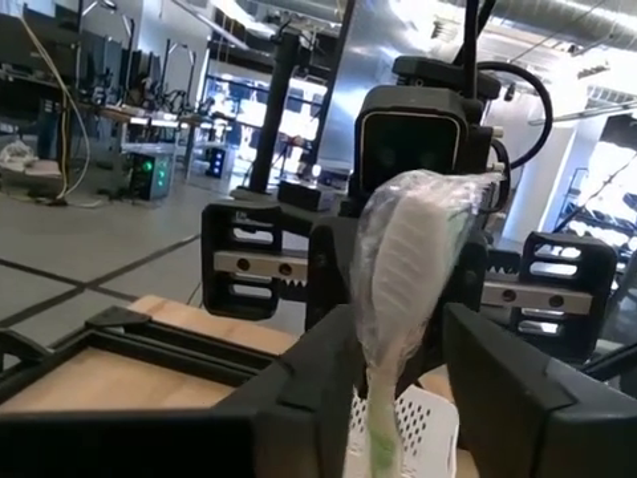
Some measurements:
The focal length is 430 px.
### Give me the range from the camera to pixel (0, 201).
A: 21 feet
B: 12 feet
B

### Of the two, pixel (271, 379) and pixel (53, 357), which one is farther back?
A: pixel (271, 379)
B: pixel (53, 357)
B

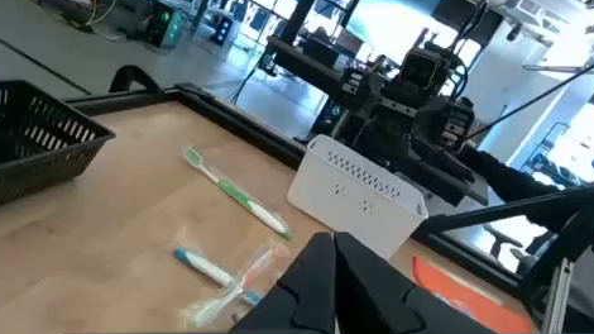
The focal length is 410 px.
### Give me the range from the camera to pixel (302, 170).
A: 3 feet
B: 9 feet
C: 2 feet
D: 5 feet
C

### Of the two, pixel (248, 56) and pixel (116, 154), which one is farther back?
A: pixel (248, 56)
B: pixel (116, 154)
A

